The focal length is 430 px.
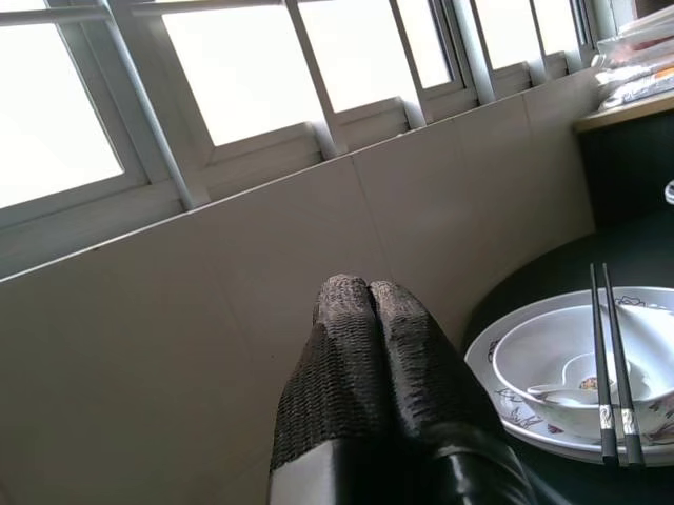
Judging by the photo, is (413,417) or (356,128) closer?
(413,417)

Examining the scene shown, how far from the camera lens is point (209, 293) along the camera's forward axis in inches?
14.50

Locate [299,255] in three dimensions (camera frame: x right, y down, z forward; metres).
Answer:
(-0.040, 0.001, 0.424)

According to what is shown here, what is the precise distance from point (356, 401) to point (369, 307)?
0.021m

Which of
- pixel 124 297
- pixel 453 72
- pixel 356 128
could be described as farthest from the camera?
pixel 453 72

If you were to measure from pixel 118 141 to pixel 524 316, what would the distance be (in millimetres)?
437

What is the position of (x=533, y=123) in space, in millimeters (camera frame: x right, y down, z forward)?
(322, -218, 714)

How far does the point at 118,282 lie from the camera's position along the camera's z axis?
327 mm

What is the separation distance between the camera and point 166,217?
42.7cm

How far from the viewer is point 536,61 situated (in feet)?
2.800

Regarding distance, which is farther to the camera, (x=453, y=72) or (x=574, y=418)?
(x=453, y=72)

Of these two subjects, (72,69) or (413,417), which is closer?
(413,417)

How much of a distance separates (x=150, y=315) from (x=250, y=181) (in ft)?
0.657

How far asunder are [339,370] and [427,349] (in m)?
0.015

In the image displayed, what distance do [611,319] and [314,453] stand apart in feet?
1.125

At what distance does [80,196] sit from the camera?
388mm

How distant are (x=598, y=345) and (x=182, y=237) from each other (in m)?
0.331

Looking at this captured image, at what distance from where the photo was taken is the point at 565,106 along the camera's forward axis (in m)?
0.775

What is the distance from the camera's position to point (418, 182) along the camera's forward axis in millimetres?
532

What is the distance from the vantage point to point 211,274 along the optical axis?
0.370 metres

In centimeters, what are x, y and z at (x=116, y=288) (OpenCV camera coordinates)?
(-17.0, 2.6, 32.6)

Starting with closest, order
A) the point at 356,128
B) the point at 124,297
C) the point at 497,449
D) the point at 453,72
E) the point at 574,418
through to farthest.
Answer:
1. the point at 497,449
2. the point at 574,418
3. the point at 124,297
4. the point at 356,128
5. the point at 453,72

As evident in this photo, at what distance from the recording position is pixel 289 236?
0.417 meters
